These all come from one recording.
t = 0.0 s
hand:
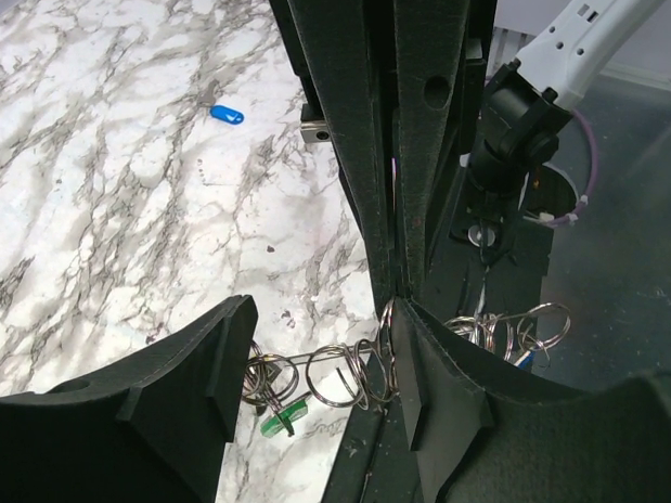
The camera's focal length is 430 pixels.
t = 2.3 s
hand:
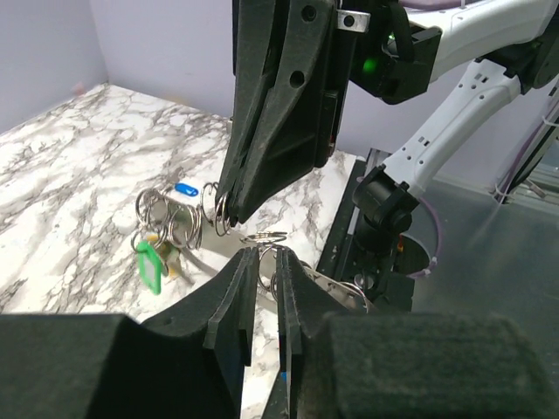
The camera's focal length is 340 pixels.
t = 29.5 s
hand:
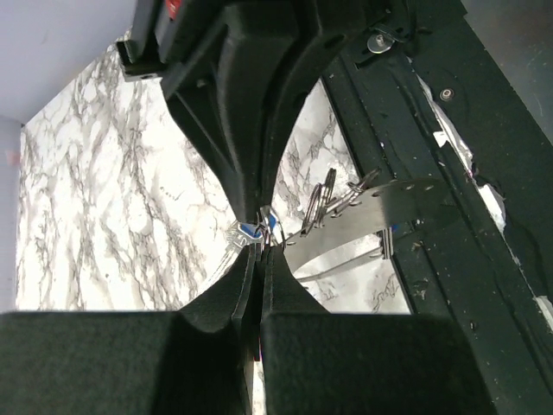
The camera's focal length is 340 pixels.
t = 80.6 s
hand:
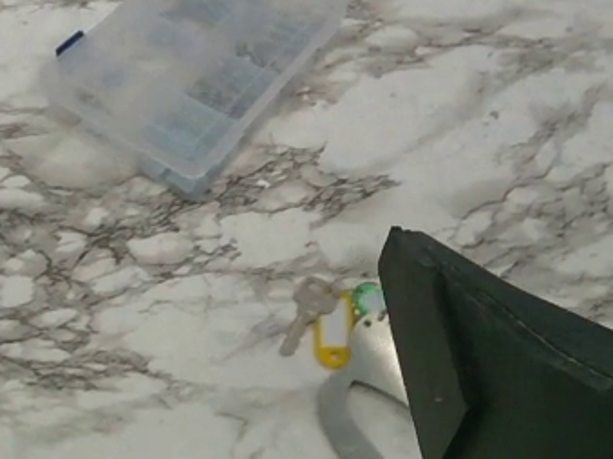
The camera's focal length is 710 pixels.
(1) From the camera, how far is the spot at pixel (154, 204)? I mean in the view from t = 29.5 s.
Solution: Roughly 19.8 inches.
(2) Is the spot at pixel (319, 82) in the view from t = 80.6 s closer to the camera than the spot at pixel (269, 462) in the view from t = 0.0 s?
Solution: No.
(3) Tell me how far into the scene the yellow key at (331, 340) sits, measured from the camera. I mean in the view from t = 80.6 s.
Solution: Roughly 16.4 inches.
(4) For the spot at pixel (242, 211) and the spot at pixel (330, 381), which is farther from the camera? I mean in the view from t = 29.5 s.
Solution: The spot at pixel (242, 211).
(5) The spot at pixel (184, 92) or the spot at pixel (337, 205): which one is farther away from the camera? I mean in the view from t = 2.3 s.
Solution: The spot at pixel (184, 92).
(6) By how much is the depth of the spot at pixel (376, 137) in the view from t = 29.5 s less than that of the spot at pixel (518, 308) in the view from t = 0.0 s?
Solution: 3.3 inches.
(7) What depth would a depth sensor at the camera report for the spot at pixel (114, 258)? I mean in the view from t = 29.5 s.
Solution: Roughly 20.7 inches.
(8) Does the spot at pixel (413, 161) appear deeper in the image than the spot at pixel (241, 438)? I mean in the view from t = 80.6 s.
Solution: Yes.
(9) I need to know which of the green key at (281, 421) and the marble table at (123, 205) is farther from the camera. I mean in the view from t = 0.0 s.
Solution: The marble table.
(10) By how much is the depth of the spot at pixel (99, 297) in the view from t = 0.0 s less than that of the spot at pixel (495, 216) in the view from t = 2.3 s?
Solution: 10.2 inches.
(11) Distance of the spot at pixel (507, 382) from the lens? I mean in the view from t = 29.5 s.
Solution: Roughly 10.2 inches.
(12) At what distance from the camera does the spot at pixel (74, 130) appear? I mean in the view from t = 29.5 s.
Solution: Roughly 26.4 inches.
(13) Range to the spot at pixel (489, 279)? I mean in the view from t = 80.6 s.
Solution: Roughly 4.8 inches.
